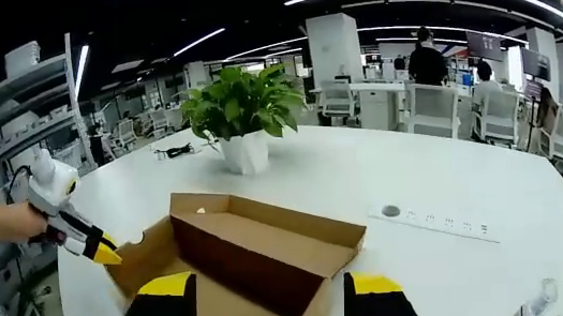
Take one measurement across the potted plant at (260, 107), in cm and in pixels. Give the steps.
Physical size ≈ 26.4 cm
Edge pixels: (216, 137), (291, 87)
Size in pixels = sqrt((291 - 216)^2 + (137 - 87)^2) = 90 px
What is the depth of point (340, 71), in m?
4.769
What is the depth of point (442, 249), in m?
0.280
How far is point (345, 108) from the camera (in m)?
2.986
